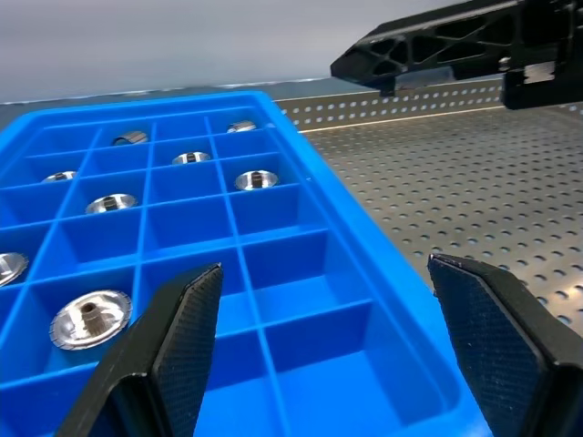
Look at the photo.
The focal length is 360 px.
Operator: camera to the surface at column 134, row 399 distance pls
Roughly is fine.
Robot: 6 cm from the camera.
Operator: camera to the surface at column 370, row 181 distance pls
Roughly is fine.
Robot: 33 cm from the camera.
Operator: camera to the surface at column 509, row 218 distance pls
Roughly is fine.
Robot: 30 cm from the camera.
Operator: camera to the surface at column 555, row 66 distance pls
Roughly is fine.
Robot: 13 cm from the camera.
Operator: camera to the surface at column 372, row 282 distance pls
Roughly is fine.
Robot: 15 cm from the camera.
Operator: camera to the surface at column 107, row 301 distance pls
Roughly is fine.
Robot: 17 cm from the camera.
